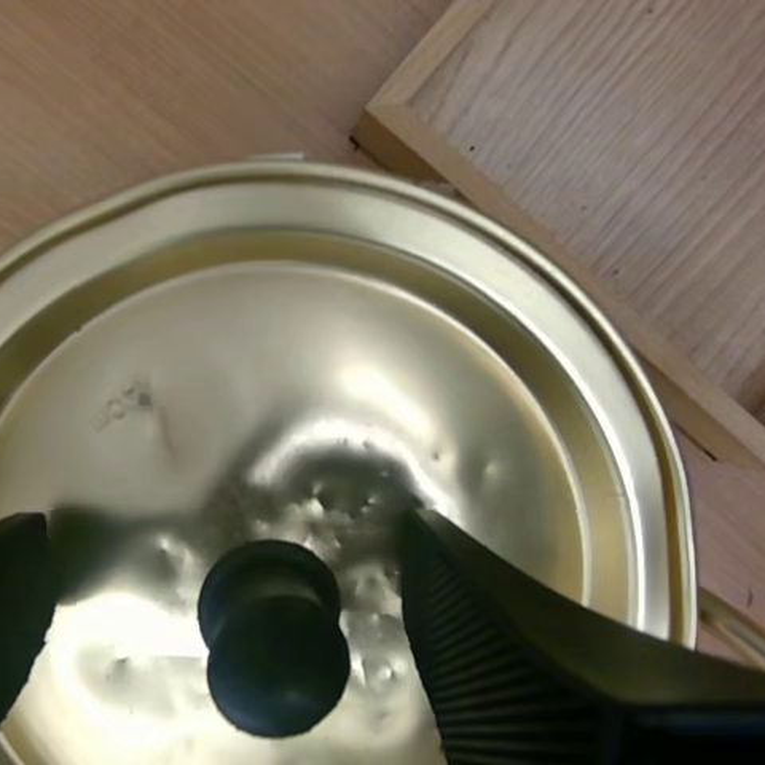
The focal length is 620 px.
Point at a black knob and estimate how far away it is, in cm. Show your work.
Location: (273, 639)
Edge pixels: (207, 649), (339, 628)
Span in the image = √((339 − 207)² + (649 − 628)²) = 134 px
Actual span ≈ 2.1 cm
Depth = focal length × actual span ÷ span in the image = 620 × 2.1 ÷ 134 = 9.7 cm
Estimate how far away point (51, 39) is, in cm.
18.5
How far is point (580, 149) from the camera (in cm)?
18.6
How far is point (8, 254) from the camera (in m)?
0.116
